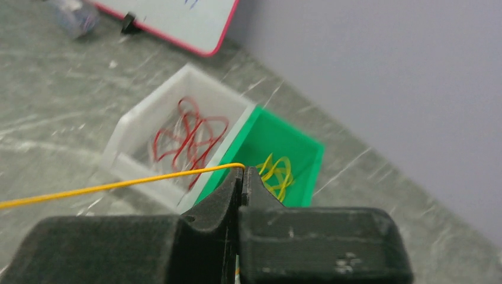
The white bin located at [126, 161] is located 20.6 cm from the end effector's fingertips.
